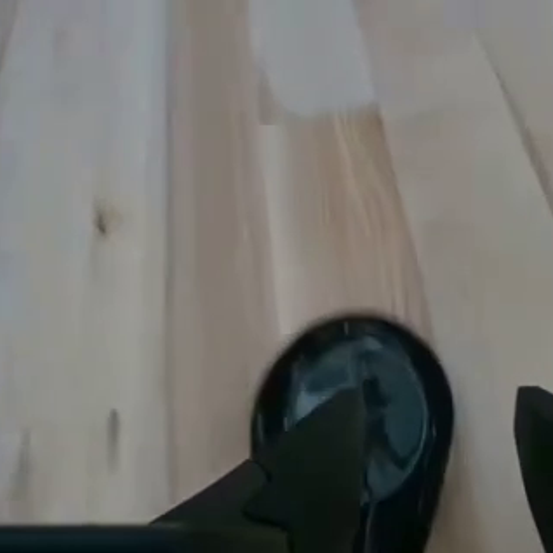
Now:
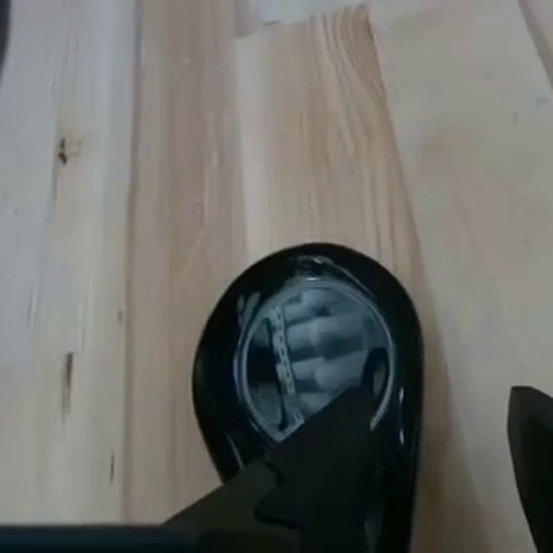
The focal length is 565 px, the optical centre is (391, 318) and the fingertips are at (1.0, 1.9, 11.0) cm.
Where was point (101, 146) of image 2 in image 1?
[138, 223]
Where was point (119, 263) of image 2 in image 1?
[158, 330]
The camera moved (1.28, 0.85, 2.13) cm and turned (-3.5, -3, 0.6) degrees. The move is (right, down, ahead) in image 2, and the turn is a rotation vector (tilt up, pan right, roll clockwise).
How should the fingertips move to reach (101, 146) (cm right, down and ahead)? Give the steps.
Same point in image 1: (138, 223)
Lens distortion: small
With the camera's turn undone = (138, 223) rotated by (3.5, 3, -0.6) degrees = (169, 192)
Parallax in x = 169 - 101 = 68 px
Pixels from centre = 169 - 391 = -222 px
Depth = (focal length * move right - pixels from centre * move ahead) / parallax = (565 * 1.28 - (-222) * 2.13) / 68 = (723.2 - (-472.86)) / 68 = 1196.06 / 68 = 17.6 cm
Right of the camera = (x - centre x) * depth / focal length = (101 - 391) * 17.6 / 565 = -9.0 cm
Down from the camera = (y - centre y) * depth / focal length = (146 - 318) * 17.6 / 565 = -5.4 cm
From the fingertips = (right, down, depth) - fingertips = (-9.0, -5.4, 17.6) - (1.0, 1.9, 11.0) = (-10.0, -7.3, 6.6) cm
Would closing now pinch that exact spot? no
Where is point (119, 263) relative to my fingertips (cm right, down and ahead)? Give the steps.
Same point in image 1: (158, 330)
Lens distortion: small
With the camera's turn undone = (158, 330) rotated by (3.5, 3, -0.6) degrees = (192, 298)
Parallax in x = 192 - 119 = 73 px
Pixels from centre = 192 - 391 = -199 px
Depth = (focal length * move right - pixels from centre * move ahead) / parallax = (565 * 1.28 - (-199) * 2.13) / 73 = (723.2 - (-423.87)) / 73 = 1147.07 / 73 = 15.7 cm
Right of the camera = (x - centre x) * depth / focal length = (119 - 391) * 15.7 / 565 = -7.6 cm
Down from the camera = (y - centre y) * depth / focal length = (263 - 318) * 15.7 / 565 = -1.5 cm
From the fingertips = (right, down, depth) - fingertips = (-7.6, -1.5, 15.7) - (1.0, 1.9, 11.0) = (-8.6, -3.4, 4.7) cm
Would closing now pinch that exact spot? no
